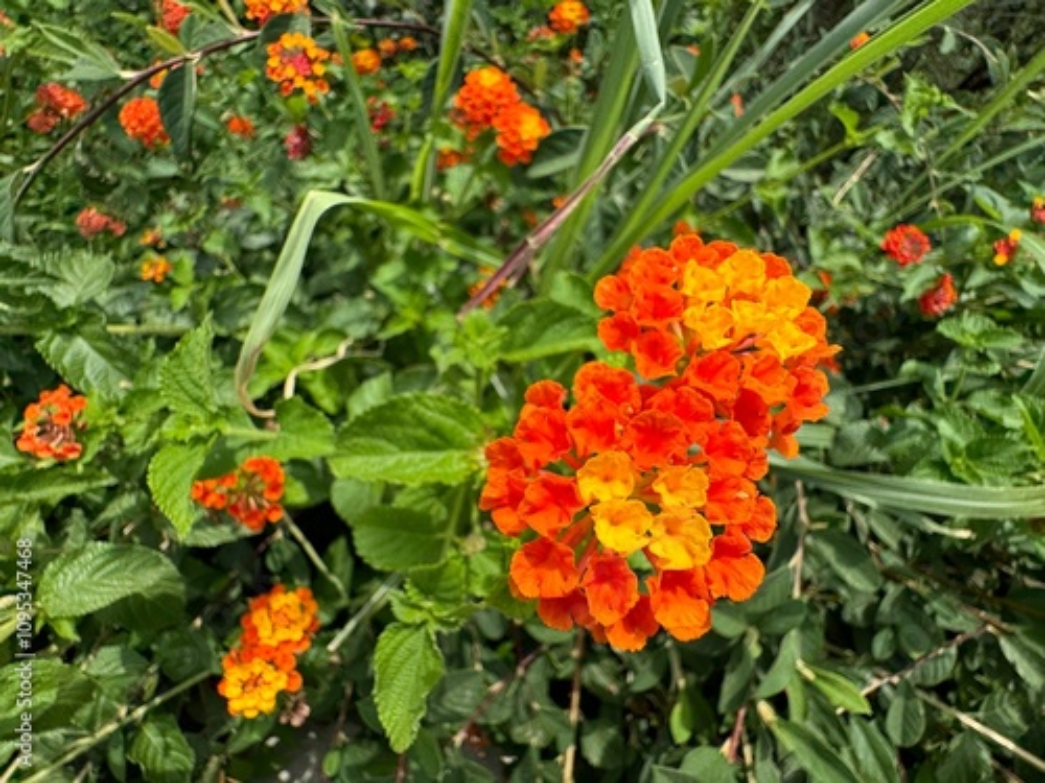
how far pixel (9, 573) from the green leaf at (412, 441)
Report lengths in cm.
11.5 cm
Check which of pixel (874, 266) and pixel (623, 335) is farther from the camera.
pixel (874, 266)
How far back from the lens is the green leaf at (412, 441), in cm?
28.8 cm
